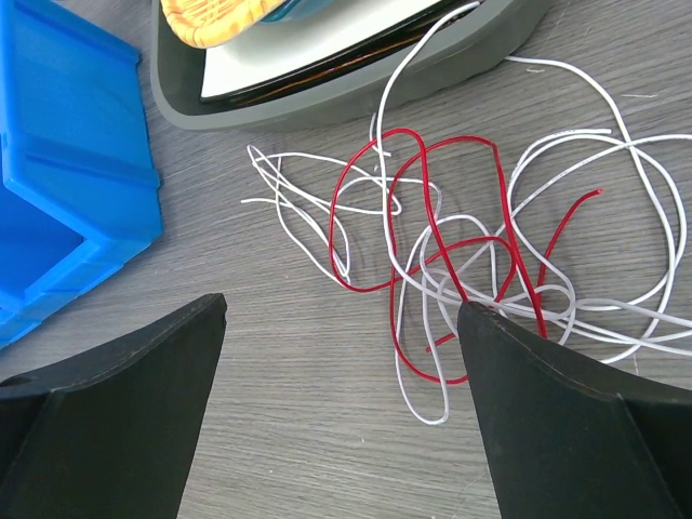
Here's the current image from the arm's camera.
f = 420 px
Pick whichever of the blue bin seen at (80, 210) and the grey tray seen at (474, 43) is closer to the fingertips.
The grey tray
